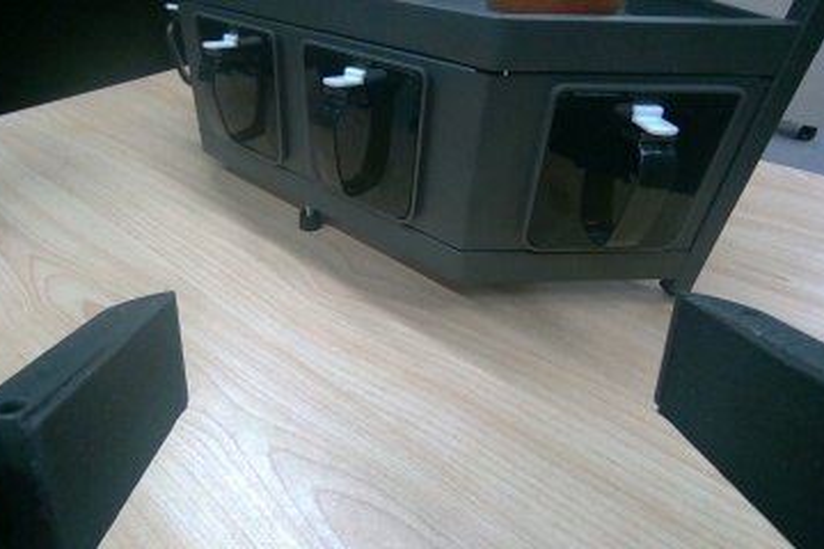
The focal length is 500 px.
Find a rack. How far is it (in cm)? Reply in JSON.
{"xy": [488, 147], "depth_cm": 22.6}
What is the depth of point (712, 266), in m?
0.316
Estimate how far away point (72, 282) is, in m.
0.306
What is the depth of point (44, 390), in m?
0.062
